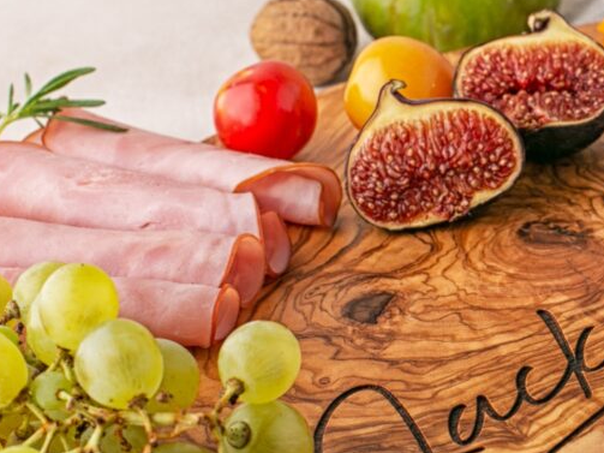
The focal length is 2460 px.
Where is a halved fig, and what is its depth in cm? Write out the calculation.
Position in the image: (429, 160)
Edges: (347, 177), (521, 143)
Span in pixels = √((521 − 347)² + (177 − 143)²) = 177 px
True span ≈ 4.9 cm
Distance from the camera = focal length × true span ÷ span in pixels = 2460 × 4.9 ÷ 177 = 68.1 cm
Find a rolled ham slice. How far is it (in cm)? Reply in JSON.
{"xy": [101, 196], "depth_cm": 65.3}
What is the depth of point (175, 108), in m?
0.81
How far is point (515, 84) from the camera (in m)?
0.70
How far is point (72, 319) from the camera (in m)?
0.55
